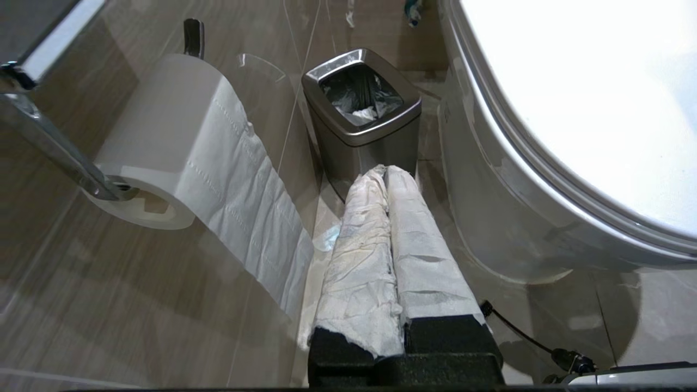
From the surface at (686, 56), how far is the surface at (332, 65)? I need it in centimeters.
about 56.0 cm

I want to know how far the surface at (332, 65) is from the camera. I need it in centimeters.
about 74.5 cm

which one closer to camera, the surface at (686, 56) or the surface at (597, 188)?
the surface at (597, 188)

